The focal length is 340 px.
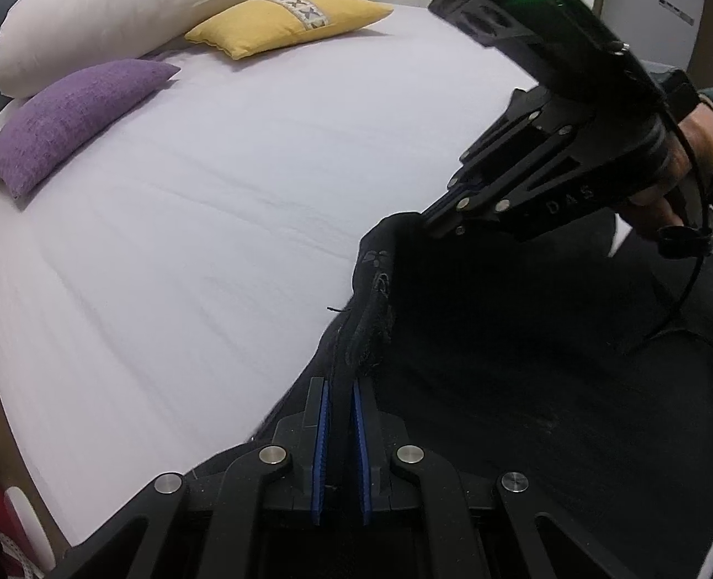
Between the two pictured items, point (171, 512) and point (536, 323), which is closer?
point (171, 512)

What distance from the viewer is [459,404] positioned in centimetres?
18.6

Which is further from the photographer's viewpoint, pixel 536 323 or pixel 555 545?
pixel 536 323

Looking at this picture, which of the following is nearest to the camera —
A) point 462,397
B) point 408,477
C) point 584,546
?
point 584,546

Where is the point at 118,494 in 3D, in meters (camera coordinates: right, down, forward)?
(-0.190, 0.161, 0.190)

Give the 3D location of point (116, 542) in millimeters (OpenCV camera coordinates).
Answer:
(-49, 50, 42)

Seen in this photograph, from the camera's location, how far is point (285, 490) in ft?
0.22

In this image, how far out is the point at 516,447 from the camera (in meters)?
0.17

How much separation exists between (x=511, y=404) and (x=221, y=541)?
183 mm

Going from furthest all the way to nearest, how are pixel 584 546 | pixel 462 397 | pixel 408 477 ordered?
pixel 462 397 > pixel 408 477 > pixel 584 546

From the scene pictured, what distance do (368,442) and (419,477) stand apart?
0.02 metres

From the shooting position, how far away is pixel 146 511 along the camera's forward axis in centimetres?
5.2

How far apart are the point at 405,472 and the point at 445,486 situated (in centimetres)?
1.0

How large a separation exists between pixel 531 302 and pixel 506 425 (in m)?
0.08

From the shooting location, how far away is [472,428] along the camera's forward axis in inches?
7.10

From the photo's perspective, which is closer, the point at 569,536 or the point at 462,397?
the point at 569,536

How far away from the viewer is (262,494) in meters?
0.07

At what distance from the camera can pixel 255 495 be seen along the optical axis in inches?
2.46

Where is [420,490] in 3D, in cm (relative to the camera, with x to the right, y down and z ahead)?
(1.5, 4.4, 6.7)

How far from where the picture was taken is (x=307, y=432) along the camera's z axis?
87 millimetres

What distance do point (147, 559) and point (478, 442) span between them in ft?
0.59

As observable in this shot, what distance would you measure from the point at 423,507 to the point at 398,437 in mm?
27

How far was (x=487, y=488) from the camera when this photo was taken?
7.0 centimetres
